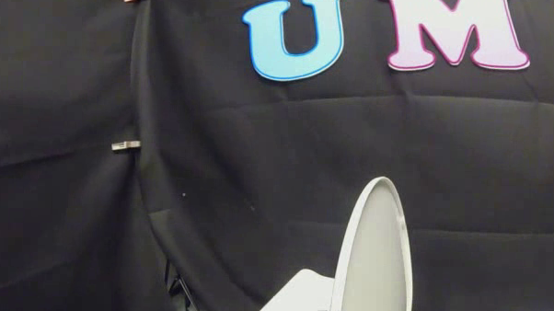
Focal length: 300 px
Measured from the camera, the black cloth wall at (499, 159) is 24 inches away.
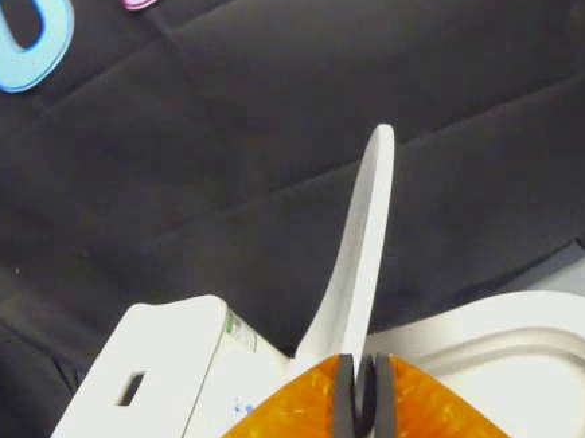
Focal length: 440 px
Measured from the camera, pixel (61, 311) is 46 inches away.
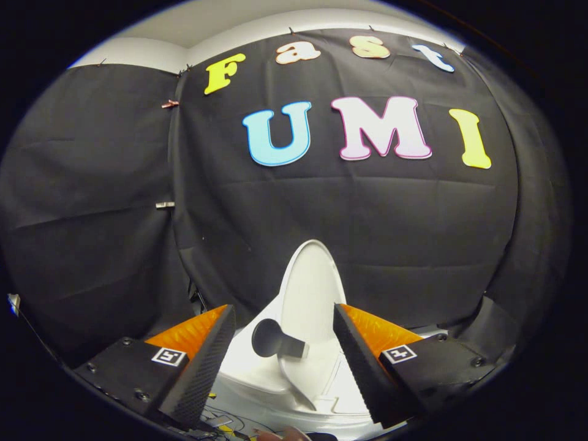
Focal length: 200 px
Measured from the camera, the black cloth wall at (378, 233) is 29 inches away.
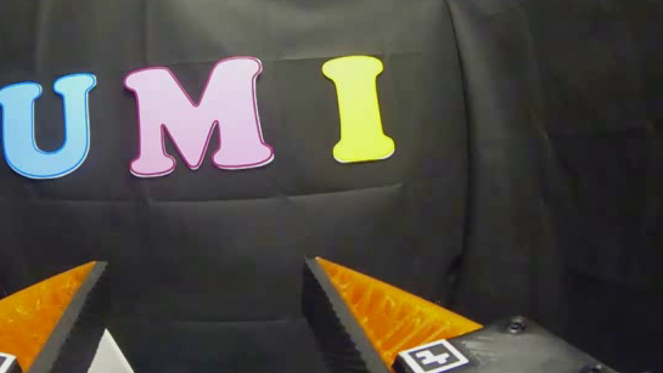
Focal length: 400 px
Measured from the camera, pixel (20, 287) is 34 inches away.
